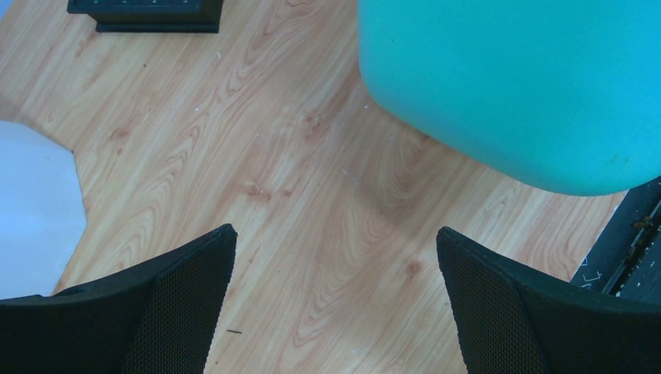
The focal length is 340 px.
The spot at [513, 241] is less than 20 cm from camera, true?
No.

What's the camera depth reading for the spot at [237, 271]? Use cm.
33.7 cm.

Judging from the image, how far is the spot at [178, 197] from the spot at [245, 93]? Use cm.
13.1 cm.

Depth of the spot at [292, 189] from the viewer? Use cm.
33.6 cm.

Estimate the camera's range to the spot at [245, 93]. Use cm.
35.6 cm.

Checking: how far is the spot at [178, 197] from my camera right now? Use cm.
35.7 cm.

